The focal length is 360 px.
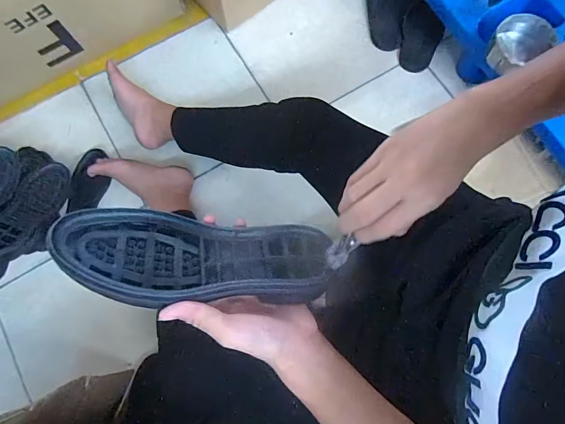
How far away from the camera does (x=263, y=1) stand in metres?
1.050

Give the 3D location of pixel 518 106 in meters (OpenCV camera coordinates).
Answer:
(0.208, -0.093, 0.321)

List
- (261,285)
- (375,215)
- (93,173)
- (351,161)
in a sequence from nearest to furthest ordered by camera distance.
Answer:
(375,215) < (261,285) < (351,161) < (93,173)

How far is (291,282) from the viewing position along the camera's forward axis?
13.36 inches

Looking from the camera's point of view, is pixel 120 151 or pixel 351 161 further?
pixel 120 151

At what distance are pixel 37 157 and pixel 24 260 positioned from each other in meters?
0.243

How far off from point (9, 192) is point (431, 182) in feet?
2.715

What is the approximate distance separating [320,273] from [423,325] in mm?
144

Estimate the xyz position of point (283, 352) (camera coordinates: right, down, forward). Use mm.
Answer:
(1, 120, 311)

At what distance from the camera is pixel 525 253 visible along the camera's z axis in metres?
0.319

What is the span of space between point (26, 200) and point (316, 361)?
0.737 meters

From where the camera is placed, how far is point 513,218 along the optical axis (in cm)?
42.2

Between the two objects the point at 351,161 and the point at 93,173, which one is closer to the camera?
the point at 351,161

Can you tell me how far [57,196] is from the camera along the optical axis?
2.646 feet

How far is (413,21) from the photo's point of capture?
953mm

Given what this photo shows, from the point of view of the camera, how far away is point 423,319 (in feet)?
1.317

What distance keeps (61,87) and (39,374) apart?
28.79 inches

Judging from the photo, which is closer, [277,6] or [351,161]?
[351,161]

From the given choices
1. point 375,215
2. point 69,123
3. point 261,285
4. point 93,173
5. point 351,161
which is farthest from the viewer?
point 69,123

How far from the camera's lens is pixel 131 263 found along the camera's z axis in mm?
327

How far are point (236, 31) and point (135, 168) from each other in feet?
1.560

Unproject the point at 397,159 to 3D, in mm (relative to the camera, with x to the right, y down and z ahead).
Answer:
(93, -42, 294)

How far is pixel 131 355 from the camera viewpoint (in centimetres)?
80.3
